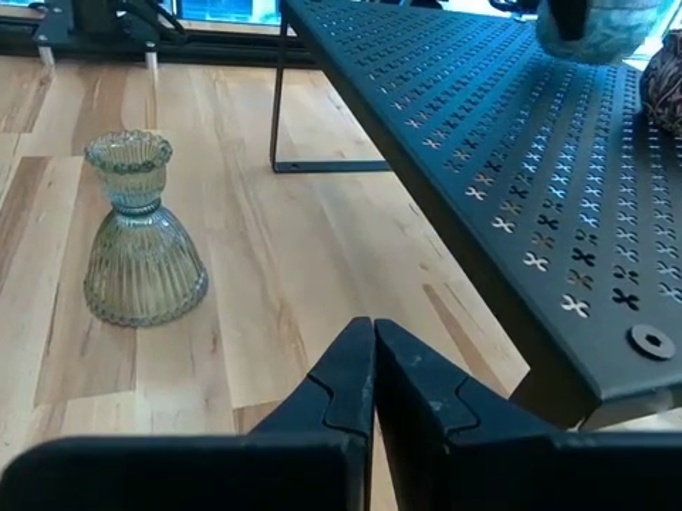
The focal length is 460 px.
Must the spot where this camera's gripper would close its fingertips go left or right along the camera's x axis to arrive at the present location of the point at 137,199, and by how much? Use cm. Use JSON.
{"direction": "left", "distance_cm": 11.0}

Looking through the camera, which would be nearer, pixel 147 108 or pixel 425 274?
pixel 425 274

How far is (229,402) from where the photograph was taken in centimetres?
22.7

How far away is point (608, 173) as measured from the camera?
0.171m

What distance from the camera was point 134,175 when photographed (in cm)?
21.5

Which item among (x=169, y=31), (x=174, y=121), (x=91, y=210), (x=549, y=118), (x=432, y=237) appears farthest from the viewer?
(x=169, y=31)

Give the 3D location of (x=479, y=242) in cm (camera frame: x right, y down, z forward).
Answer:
(3.7, -0.4, 12.4)

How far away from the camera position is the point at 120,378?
0.227m

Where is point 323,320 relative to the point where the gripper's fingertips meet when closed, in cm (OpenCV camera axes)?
(-2.0, 2.0, 16.9)

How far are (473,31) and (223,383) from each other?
27.6 cm

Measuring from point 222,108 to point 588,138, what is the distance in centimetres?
37.4

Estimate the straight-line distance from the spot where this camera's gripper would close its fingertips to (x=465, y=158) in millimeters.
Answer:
82

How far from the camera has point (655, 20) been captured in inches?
9.94

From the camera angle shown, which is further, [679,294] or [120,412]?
[120,412]

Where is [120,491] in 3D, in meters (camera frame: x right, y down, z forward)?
(-0.017, 0.018, 0.036)

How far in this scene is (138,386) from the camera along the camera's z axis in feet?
0.740

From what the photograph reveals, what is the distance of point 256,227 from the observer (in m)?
0.336

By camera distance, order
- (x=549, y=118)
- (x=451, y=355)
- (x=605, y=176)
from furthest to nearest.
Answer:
(x=451, y=355) → (x=549, y=118) → (x=605, y=176)

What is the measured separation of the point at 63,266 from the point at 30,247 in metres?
0.028

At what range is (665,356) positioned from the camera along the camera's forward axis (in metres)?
0.100

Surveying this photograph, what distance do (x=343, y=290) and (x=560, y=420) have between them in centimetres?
20.5

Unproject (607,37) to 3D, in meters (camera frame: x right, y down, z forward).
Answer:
(0.144, -0.118, 0.250)

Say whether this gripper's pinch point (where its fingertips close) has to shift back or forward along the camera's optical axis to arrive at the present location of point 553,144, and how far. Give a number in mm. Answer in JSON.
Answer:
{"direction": "forward", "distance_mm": 75}

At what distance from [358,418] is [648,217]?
13.4cm

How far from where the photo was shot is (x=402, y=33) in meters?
0.284

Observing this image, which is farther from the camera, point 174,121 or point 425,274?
point 174,121

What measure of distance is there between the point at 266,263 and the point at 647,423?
0.240 meters
